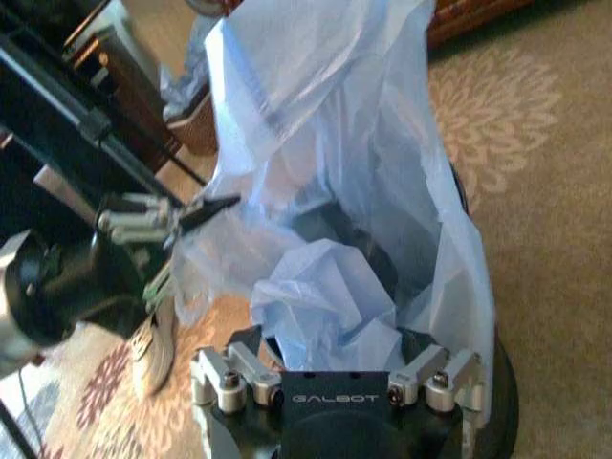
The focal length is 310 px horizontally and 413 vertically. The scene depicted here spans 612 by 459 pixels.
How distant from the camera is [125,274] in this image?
27.8 centimetres

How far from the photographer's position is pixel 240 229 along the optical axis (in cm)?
29.5

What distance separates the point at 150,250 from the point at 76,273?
0.057 m

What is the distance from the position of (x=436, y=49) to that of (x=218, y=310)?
2.687 ft

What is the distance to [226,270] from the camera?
295 mm

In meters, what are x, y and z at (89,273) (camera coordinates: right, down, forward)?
(-0.185, 0.023, 0.259)

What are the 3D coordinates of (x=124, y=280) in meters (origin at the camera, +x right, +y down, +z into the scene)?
(-0.167, 0.029, 0.279)

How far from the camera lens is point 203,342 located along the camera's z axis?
0.794 m

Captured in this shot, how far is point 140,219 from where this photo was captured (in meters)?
0.268

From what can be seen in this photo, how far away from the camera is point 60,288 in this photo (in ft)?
0.842

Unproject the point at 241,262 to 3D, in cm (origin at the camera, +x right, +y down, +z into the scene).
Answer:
(-6.5, 1.8, 29.6)

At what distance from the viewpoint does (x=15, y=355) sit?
253 millimetres

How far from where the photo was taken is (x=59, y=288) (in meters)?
0.256

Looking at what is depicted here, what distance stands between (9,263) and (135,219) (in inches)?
3.69

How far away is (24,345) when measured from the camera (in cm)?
24.9
